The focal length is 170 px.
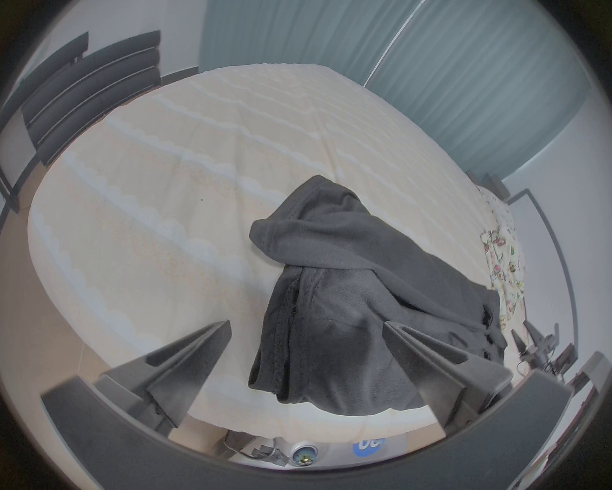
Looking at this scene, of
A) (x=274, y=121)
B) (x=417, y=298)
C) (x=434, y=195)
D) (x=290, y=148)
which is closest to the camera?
(x=417, y=298)

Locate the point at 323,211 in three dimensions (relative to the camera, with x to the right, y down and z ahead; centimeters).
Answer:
(1.7, -2.9, 14.7)

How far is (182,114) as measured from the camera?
15.7cm

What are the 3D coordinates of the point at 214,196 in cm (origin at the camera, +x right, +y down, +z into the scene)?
(-7.7, -4.1, 12.8)

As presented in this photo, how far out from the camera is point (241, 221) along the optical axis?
12.9 cm

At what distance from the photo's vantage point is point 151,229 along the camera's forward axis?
0.097m

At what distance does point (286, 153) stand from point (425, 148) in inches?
27.64

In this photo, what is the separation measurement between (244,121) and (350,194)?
0.181 meters

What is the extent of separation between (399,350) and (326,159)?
0.720 feet

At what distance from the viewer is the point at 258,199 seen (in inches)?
5.67

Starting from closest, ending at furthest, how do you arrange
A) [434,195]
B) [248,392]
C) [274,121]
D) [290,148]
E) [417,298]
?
1. [248,392]
2. [417,298]
3. [290,148]
4. [274,121]
5. [434,195]

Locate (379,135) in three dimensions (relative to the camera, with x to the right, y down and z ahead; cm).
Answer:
(18.7, -27.4, 34.6)

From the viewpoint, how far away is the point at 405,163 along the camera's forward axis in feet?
1.071

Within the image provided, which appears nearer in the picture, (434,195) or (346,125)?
(346,125)

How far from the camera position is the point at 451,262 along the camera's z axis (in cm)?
23.6

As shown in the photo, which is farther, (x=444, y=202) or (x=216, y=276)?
(x=444, y=202)

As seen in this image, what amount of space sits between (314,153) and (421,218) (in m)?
0.206

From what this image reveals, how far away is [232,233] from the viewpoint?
4.79 inches

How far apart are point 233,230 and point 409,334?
13.4 centimetres

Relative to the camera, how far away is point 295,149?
197 mm

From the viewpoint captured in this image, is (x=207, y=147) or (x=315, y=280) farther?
(x=207, y=147)

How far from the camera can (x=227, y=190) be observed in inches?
5.32

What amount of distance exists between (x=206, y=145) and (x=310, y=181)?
0.406 feet
